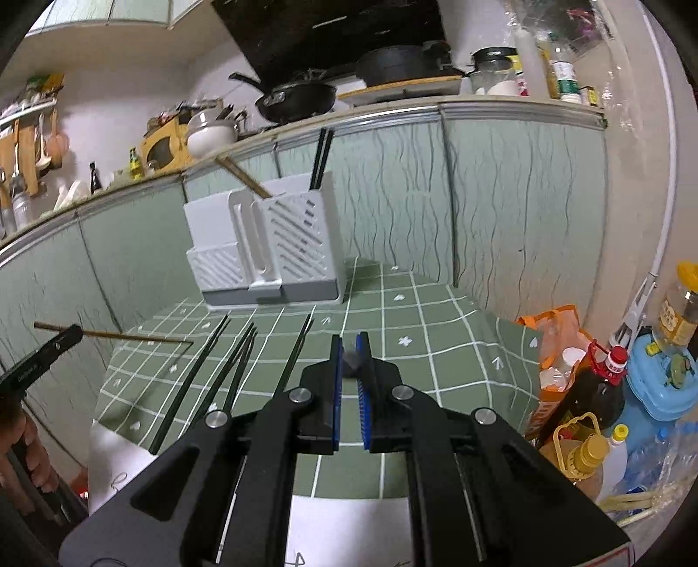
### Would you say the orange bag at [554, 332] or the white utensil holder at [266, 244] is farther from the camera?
That's the orange bag.

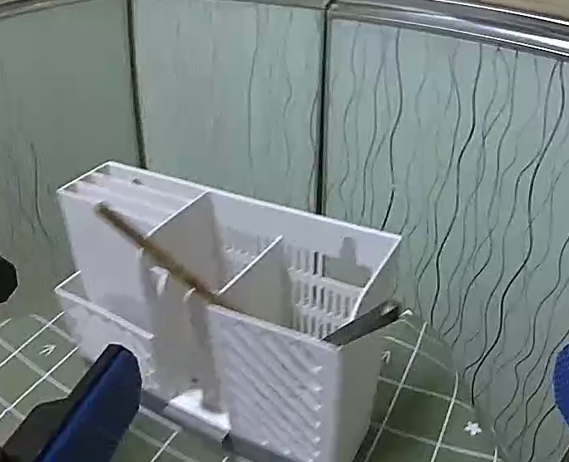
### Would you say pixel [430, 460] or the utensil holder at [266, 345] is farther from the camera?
That's pixel [430, 460].

